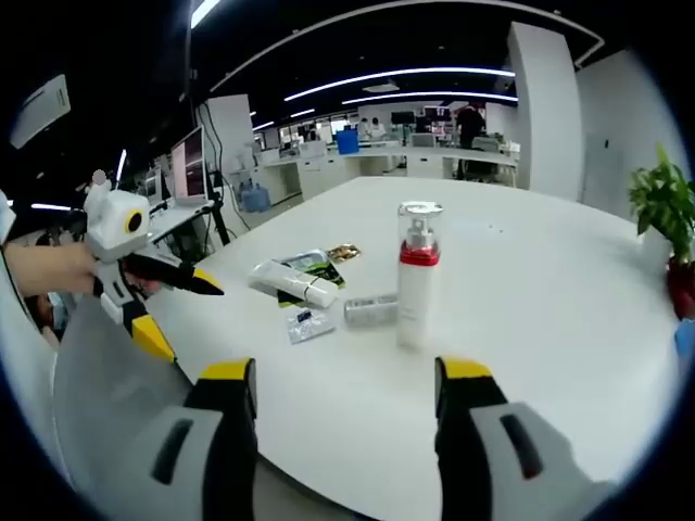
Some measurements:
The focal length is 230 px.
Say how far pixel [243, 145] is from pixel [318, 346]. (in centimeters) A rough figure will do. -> It's about 458 centimeters.
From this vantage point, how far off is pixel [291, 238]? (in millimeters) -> About 588 millimeters from the camera.
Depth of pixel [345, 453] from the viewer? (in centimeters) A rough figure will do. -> Maybe 15 centimeters.
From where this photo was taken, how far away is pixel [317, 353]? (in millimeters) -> 267 millimeters.
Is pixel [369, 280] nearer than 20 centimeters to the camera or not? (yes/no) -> No
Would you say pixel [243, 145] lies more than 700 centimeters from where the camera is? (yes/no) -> No
